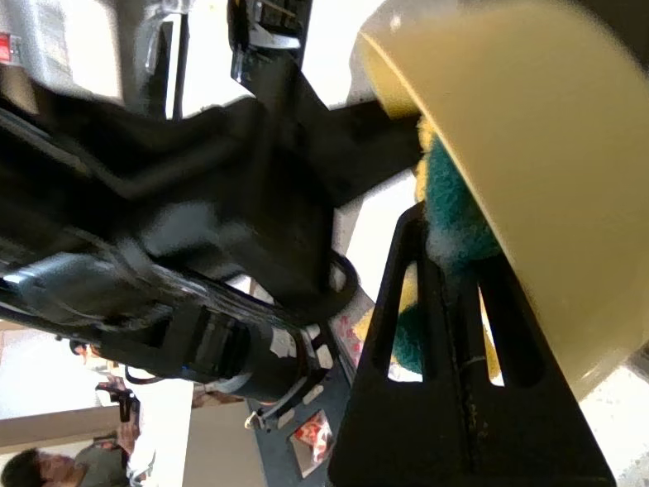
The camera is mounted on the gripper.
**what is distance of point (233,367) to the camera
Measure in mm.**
563

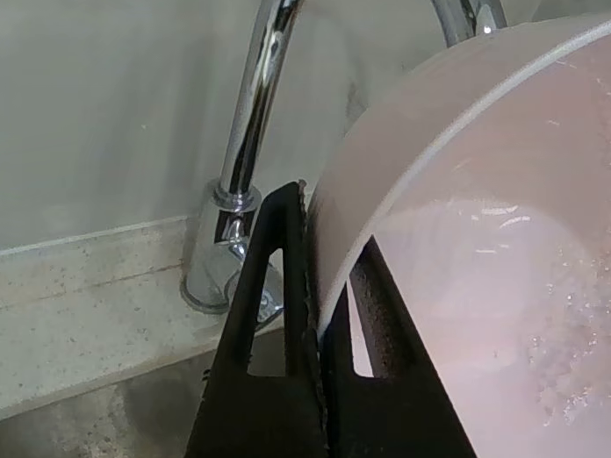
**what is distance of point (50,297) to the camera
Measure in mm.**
499

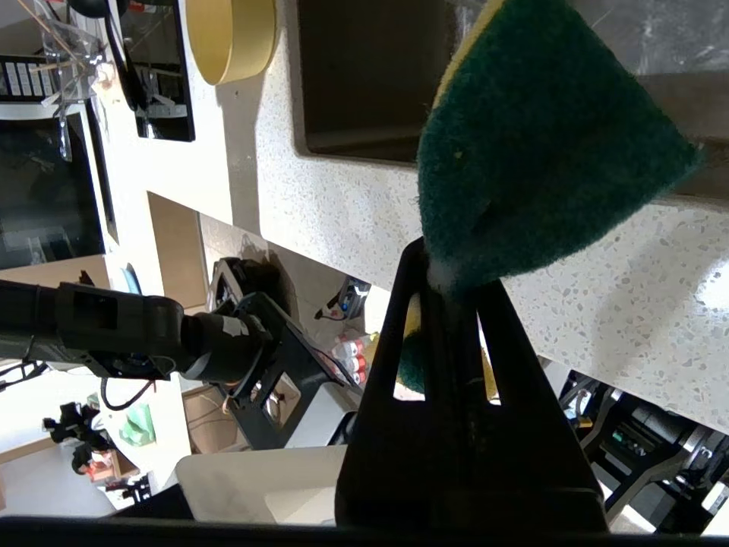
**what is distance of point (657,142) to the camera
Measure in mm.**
91

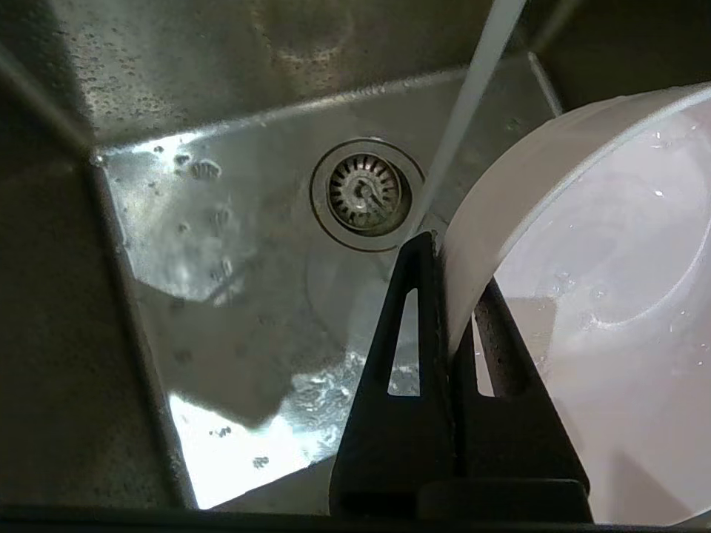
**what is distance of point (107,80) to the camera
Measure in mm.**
388

